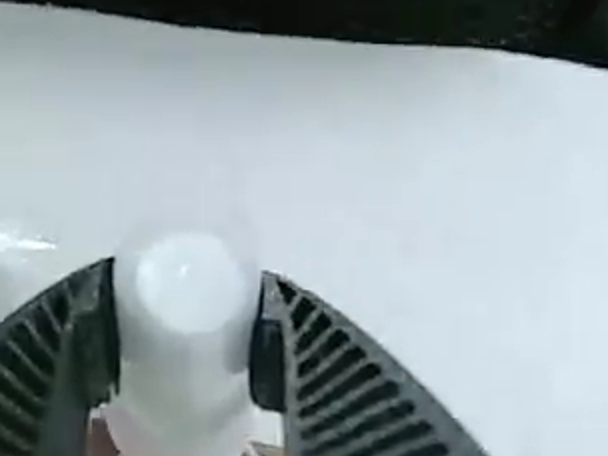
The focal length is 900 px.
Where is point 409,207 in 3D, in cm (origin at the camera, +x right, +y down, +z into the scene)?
(4.8, -1.0, 42.1)

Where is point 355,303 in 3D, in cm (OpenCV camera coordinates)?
(2.1, 3.1, 37.8)

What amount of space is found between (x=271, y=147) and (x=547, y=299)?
0.471 feet

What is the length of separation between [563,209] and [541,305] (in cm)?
6.1

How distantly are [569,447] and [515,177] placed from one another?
143 mm

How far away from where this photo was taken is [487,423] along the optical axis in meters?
0.345

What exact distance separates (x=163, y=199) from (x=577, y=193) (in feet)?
0.635

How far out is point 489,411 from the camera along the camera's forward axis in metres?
0.350

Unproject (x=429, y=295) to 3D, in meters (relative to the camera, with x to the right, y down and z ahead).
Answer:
(0.052, 0.028, 0.385)

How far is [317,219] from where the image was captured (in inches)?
16.14

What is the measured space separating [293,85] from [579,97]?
0.149 m

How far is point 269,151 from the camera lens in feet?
1.439

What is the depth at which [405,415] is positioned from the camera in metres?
0.104

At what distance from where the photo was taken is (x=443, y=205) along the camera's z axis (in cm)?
42.5

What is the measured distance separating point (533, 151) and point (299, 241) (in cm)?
13.5

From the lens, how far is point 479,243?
1.345ft

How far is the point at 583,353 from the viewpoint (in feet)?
1.225

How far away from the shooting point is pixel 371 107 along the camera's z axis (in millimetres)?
470
